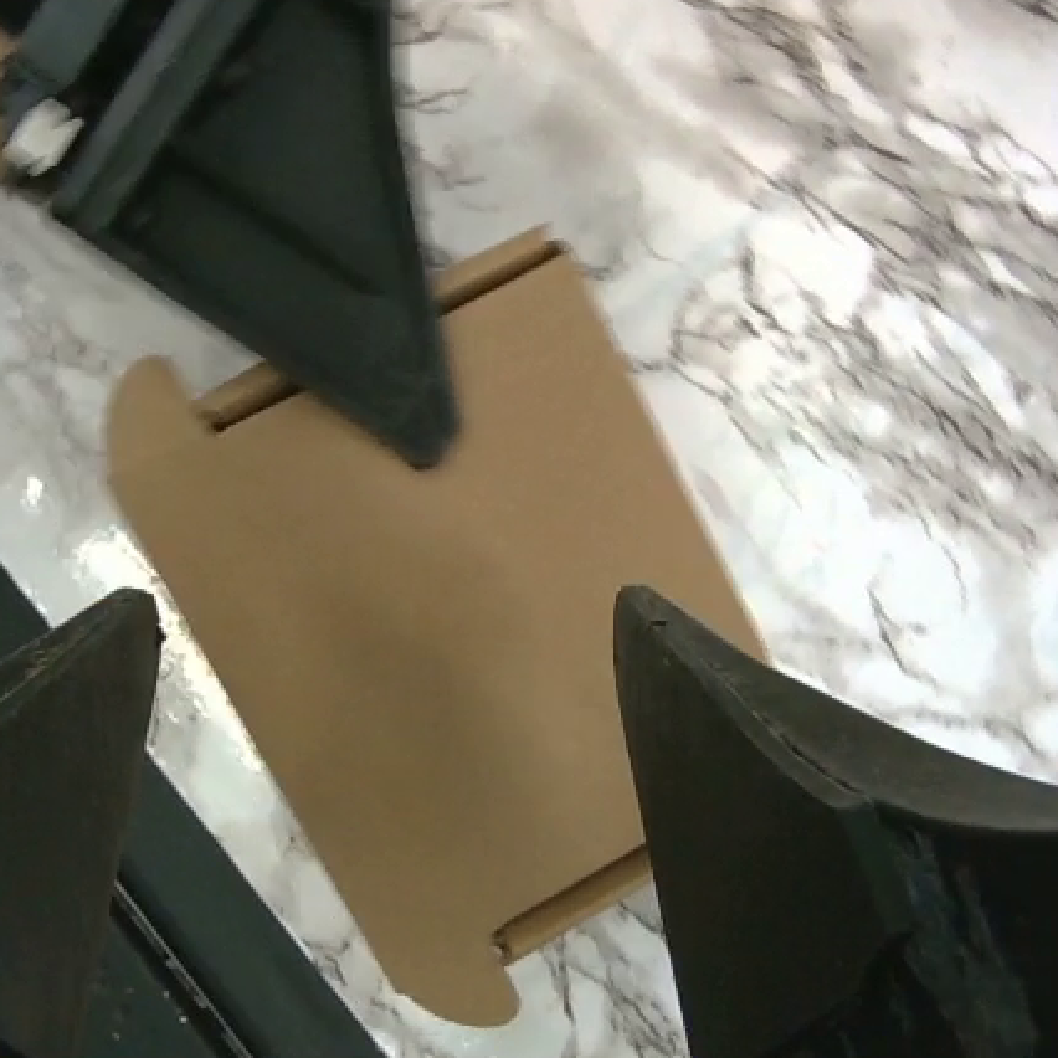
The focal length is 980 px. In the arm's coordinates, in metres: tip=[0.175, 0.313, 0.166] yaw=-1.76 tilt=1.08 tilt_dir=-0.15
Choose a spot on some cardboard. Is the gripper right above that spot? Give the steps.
Cardboard: at (401, 627)
Spot straight below the gripper: (411, 633)
Error right in the picture ≈ -0.002 m
Error up in the picture ≈ 0.002 m
Picture right, in the arm's axes = (cos(yaw), sin(yaw)) = (cos(-1.76), sin(-1.76)) = (-0.188, -0.982)
Picture up, in the arm's axes = (-sin(yaw), cos(yaw)) = (0.982, -0.188)
Move = error right × picture right + error up × picture up = -0.002 × (-0.188, -0.982) + 0.002 × (0.982, -0.188) = (0.002, 0.002) m
Target = tip + move = (0.175, 0.313) + (0.002, 0.002) = (0.177, 0.315) m
Length of the move = √(0.002² + 0.002²) = 0.003 m
Lined up (within 0.02 m)? 0.003 < 0.02, so yes
